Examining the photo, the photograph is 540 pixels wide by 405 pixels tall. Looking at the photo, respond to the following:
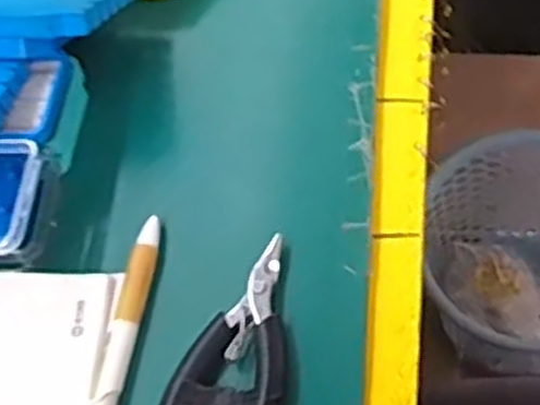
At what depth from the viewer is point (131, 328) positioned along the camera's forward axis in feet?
1.279

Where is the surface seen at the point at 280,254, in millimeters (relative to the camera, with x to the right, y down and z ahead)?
(6, 24, 392)

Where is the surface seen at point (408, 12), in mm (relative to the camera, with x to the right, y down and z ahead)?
(76, -103, 452)

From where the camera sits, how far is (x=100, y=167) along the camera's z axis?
47.4cm

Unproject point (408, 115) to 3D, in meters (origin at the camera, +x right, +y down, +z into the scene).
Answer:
(0.070, -0.044, 0.421)

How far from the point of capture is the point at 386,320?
14.59 inches

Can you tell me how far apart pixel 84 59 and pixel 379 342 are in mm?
226

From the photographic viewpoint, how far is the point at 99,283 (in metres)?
0.409

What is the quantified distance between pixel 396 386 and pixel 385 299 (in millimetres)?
39

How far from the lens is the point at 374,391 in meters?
0.358

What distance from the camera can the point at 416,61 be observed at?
1.423 feet

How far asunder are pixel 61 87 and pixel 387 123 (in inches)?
6.33

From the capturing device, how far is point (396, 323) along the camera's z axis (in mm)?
369

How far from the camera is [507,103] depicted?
1326 millimetres

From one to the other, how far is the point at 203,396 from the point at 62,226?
4.99 inches

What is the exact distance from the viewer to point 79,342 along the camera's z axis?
39.7cm
